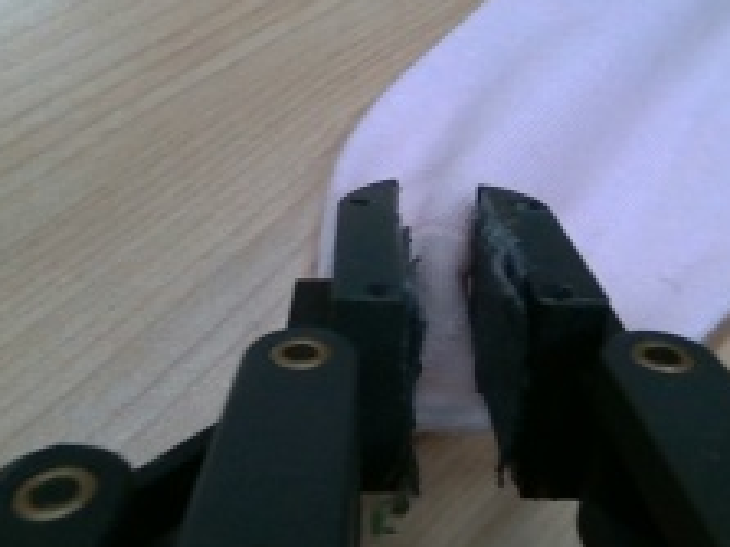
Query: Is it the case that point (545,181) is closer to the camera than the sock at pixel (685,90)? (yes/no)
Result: Yes
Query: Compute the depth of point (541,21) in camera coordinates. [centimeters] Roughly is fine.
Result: 14 cm
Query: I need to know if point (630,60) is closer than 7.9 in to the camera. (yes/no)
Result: Yes
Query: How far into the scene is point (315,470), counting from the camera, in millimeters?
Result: 57 mm
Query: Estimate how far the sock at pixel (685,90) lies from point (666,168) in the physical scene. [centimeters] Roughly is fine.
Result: 2 cm
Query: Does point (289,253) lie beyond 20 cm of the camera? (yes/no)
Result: No
